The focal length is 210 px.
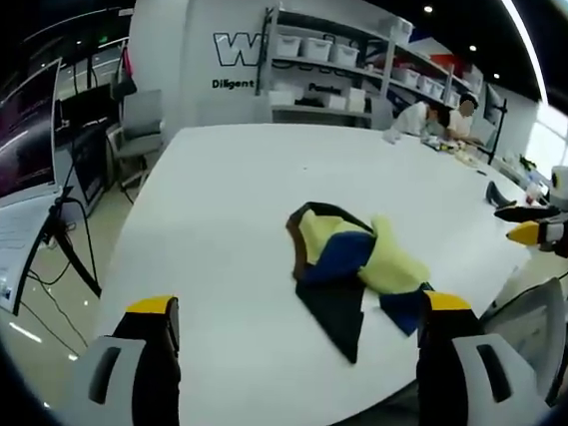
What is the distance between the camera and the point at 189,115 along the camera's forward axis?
7.339 ft

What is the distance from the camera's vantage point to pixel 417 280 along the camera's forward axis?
0.890 ft

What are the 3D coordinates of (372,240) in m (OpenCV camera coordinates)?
(0.140, 0.045, 0.313)

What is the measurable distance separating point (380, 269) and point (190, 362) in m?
0.291

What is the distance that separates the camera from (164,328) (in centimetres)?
6.9

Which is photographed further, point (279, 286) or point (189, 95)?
point (189, 95)

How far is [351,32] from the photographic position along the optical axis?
1842 millimetres

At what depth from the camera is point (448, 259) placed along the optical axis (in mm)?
340

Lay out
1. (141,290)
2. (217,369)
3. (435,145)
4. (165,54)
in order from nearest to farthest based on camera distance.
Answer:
(217,369)
(141,290)
(435,145)
(165,54)

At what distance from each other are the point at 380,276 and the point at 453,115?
8.030 ft

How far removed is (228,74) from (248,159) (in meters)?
2.174

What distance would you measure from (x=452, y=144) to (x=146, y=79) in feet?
9.626

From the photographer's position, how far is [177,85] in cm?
177.3

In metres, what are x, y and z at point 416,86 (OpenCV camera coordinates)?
(2.000, -1.933, 2.335)

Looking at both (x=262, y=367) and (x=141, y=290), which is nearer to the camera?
(x=262, y=367)

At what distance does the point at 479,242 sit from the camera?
0.380 meters

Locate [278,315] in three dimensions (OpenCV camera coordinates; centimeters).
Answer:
(-1.0, 13.6, 25.8)

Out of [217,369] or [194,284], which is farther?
[194,284]

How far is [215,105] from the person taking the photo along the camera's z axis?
1.032 meters

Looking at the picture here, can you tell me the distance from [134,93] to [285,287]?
2467 millimetres

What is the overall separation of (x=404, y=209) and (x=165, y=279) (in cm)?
55.2

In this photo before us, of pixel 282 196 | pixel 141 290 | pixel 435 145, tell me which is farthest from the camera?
pixel 435 145

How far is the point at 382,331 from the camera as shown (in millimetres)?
236
